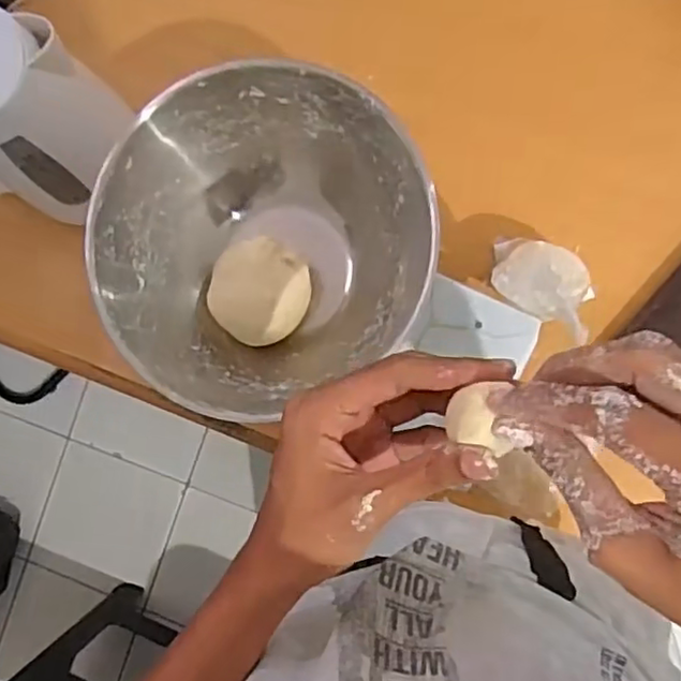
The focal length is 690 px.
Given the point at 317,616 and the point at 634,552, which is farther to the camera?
the point at 317,616

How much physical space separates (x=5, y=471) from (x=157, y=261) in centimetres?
114.6

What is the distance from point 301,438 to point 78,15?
0.714 meters

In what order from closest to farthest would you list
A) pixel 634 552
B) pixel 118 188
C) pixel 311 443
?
pixel 634 552, pixel 311 443, pixel 118 188

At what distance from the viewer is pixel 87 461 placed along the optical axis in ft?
4.858

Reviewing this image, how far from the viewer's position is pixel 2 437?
151.4 cm

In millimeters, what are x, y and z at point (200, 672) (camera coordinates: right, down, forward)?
(-70, 165, 319)

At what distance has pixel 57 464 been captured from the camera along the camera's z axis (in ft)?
4.894

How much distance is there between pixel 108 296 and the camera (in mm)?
547

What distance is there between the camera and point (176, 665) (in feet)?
1.076

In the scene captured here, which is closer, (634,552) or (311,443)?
(634,552)

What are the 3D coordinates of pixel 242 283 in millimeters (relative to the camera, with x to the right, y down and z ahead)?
(-83, -43, 589)

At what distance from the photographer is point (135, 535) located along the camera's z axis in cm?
148.0

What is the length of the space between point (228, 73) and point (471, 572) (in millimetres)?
402

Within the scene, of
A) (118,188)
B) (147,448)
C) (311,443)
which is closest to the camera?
(311,443)

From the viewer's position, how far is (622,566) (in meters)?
0.253

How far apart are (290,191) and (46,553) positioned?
48.20 inches

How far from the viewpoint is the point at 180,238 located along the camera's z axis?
0.616 metres

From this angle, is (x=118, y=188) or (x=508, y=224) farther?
(x=508, y=224)

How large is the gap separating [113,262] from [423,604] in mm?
362

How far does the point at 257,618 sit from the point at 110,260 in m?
0.341

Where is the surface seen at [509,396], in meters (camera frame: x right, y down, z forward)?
(0.067, 0.024, 0.276)

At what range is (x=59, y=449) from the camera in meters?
1.492
